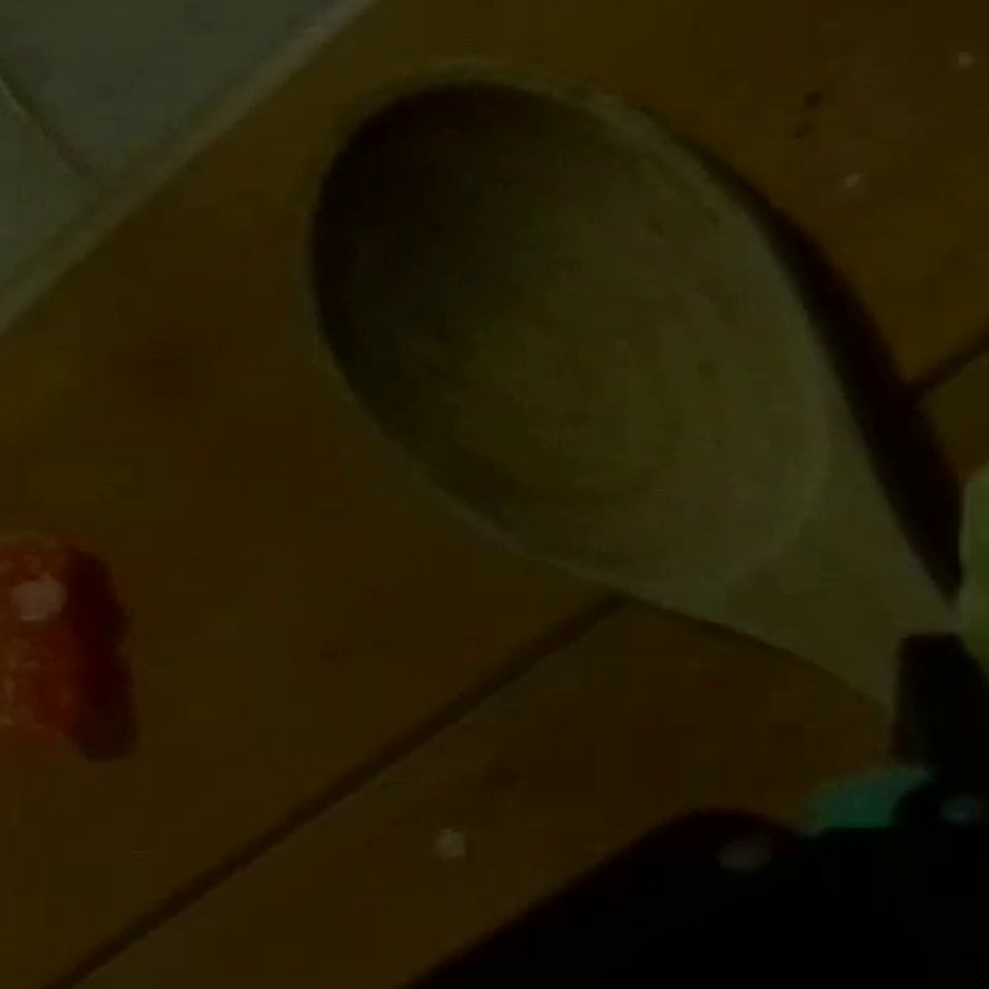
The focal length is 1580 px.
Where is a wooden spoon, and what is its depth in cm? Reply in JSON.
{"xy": [572, 332], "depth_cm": 20.3}
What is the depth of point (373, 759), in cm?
23.3
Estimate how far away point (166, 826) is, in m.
0.242
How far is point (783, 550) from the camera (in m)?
0.199
